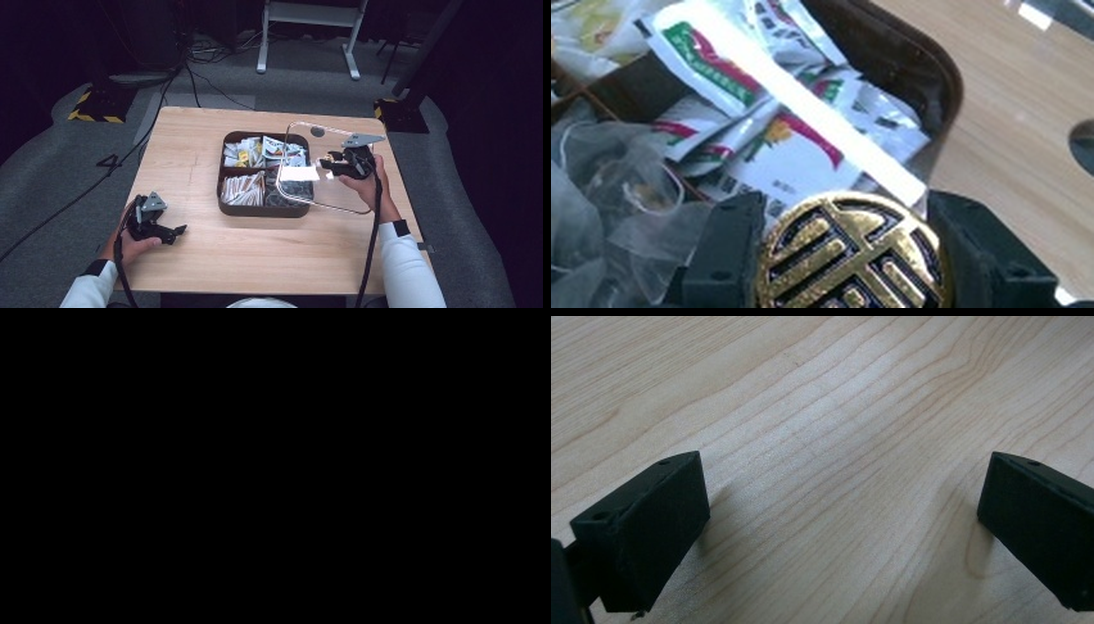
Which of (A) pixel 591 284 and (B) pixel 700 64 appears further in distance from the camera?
(B) pixel 700 64

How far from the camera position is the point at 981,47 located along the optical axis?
1.147 ft

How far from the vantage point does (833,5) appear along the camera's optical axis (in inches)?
10.75

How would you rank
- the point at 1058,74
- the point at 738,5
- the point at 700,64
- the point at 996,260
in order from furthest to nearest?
the point at 1058,74 > the point at 738,5 > the point at 700,64 > the point at 996,260

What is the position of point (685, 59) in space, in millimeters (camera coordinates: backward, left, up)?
(-245, 63, 43)

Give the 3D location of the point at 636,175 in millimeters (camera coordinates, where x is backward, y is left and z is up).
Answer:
(-195, 70, -8)

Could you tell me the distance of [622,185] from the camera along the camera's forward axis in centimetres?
19.2

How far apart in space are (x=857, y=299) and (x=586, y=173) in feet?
0.484

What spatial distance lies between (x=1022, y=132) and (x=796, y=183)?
156mm

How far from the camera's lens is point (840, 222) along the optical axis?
0.090 meters

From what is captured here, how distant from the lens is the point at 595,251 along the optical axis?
6.87 inches

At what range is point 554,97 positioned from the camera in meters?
0.219

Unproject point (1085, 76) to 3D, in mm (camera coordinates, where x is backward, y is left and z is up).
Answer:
(-341, -164, 48)

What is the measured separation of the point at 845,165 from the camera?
8.34 inches

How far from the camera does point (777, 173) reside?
21.7 centimetres

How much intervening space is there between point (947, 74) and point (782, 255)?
0.561ft

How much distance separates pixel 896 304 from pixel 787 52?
0.187 m

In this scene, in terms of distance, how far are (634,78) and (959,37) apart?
21.2 cm

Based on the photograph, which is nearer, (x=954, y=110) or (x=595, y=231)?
(x=595, y=231)

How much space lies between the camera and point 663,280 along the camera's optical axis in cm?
17.4

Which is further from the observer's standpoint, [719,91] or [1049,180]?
[1049,180]

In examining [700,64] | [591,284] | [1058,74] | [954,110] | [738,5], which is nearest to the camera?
[591,284]

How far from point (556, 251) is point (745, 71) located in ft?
0.373
